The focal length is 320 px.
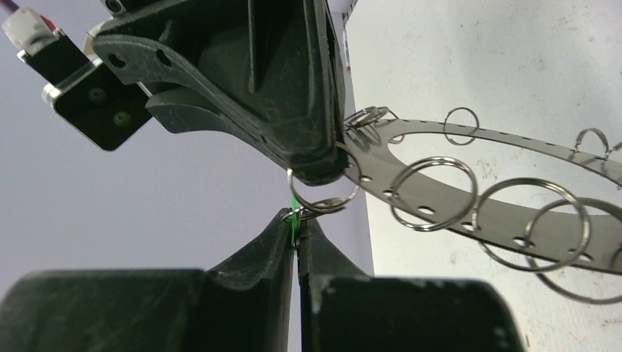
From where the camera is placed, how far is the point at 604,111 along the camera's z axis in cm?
26.8

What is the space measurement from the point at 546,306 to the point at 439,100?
29.6 cm

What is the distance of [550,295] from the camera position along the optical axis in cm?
31.2

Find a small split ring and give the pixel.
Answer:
[323, 196]

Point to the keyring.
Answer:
(469, 199)

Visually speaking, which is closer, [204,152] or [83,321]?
[83,321]

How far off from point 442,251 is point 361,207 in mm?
309

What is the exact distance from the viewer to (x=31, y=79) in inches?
24.65

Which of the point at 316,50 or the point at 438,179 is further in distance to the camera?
the point at 438,179

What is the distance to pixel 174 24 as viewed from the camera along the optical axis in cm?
12.5

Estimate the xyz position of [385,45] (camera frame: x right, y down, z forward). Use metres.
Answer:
(0.154, -0.271, 0.638)

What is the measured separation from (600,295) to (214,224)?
1.935 feet

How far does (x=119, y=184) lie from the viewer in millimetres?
622

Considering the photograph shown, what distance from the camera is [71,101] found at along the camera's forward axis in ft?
0.538

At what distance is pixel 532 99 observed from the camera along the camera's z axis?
33.1 cm

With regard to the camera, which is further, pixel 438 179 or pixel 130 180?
pixel 130 180

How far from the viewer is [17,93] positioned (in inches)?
24.03

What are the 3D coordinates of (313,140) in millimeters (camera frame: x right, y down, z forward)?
(1, -10, 84)

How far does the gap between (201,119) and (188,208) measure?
0.541m
